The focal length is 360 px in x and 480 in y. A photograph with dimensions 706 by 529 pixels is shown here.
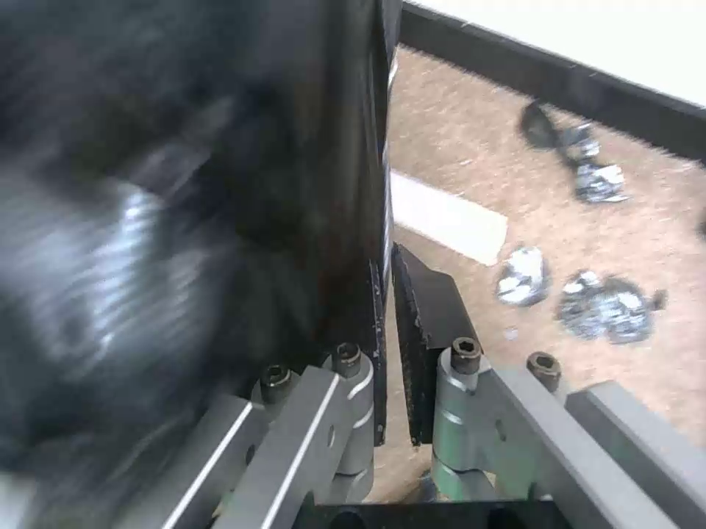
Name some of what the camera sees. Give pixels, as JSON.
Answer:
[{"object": "thin bag", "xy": [221, 183]}]

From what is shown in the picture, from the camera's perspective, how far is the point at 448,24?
488mm

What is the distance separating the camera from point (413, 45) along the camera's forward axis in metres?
0.52
